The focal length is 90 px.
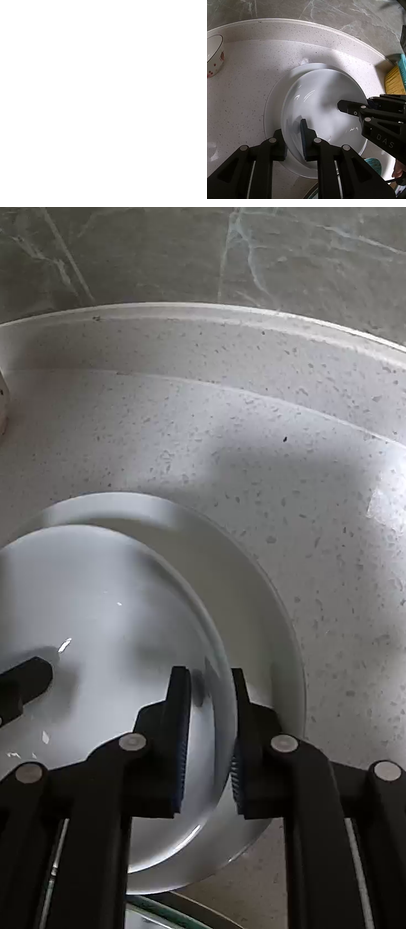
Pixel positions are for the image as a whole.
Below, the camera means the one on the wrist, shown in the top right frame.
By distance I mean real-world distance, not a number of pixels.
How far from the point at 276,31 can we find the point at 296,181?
340 millimetres

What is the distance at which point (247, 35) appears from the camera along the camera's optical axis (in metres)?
0.18

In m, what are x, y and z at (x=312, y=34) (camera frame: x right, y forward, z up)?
(0.021, 0.212, 0.173)

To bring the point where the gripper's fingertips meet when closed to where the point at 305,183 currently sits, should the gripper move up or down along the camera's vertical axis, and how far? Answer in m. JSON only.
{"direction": "down", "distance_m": 0.122}

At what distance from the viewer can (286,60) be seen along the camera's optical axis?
203mm

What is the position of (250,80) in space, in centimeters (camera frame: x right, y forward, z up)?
(-11.2, 16.7, 4.0)

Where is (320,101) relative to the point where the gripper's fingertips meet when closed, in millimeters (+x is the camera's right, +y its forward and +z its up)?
(36, 12, 34)

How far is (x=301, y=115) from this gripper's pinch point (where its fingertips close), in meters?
0.02

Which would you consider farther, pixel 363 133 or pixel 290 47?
pixel 290 47

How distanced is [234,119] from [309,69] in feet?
0.52

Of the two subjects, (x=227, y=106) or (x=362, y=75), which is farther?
(x=362, y=75)

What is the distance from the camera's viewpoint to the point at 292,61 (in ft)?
0.68

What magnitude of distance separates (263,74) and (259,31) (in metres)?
0.13

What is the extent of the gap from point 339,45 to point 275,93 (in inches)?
9.58

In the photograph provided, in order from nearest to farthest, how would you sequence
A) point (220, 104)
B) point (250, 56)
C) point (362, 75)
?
1. point (220, 104)
2. point (250, 56)
3. point (362, 75)

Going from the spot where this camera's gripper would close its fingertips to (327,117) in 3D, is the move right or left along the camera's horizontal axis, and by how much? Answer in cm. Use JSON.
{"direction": "right", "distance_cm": 4.7}

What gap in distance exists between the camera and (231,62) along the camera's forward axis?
0.17m

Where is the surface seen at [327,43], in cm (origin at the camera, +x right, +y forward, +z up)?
(6.7, 24.1, 16.4)

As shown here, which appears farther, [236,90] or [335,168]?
[236,90]

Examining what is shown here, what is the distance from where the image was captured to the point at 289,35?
0.697 ft

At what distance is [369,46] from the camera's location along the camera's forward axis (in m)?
0.24

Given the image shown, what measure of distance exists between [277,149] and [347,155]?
56 mm

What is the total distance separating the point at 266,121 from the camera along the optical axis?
0.12 m

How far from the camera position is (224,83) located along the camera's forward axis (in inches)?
5.83

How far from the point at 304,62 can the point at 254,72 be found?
0.12m

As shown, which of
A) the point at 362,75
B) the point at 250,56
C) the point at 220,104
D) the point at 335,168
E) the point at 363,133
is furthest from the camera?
the point at 362,75

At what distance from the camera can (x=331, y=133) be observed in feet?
0.47
